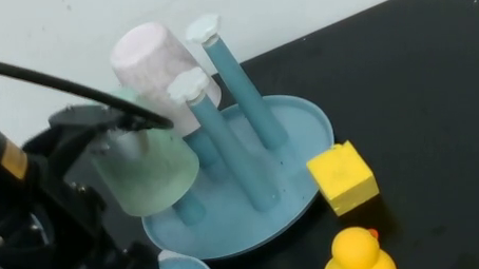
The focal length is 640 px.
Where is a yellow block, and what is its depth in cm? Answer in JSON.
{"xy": [345, 178], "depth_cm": 39.9}
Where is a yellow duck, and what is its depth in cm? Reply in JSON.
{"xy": [359, 268], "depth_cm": 35.5}
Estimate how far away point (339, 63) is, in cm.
52.1
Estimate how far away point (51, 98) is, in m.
0.679
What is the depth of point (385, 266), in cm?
35.8
